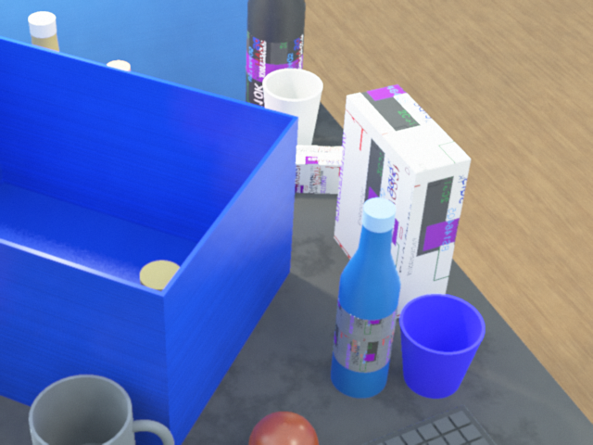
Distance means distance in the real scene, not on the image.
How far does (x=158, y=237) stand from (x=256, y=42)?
11.52 inches

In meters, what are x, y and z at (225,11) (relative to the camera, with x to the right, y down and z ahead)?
(-0.112, -0.333, 1.641)

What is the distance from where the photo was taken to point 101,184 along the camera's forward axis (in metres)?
1.26

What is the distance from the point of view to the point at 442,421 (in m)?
1.04

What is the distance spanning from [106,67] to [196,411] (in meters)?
0.39

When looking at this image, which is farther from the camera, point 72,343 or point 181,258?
point 181,258

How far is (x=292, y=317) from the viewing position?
1.17 metres

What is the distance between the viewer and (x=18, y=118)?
4.097 ft

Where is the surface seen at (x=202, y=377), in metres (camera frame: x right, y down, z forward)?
(-0.093, 0.154, 1.031)

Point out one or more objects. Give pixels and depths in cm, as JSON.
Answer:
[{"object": "box", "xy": [406, 176], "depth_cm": 106.4}, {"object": "bottle", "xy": [367, 307], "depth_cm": 99.9}, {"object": "cup", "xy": [438, 333], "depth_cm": 111.4}]

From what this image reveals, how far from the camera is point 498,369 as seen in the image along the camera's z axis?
3.687 ft

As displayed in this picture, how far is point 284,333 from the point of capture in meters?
1.15

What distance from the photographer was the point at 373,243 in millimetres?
967

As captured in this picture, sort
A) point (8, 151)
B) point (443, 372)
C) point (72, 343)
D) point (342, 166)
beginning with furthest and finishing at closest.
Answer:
point (8, 151), point (342, 166), point (443, 372), point (72, 343)

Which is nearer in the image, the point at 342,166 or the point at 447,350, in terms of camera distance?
the point at 447,350

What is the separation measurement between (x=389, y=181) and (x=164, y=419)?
343mm

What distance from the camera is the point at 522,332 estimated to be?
2.11 meters

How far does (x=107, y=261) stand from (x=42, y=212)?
0.13 m
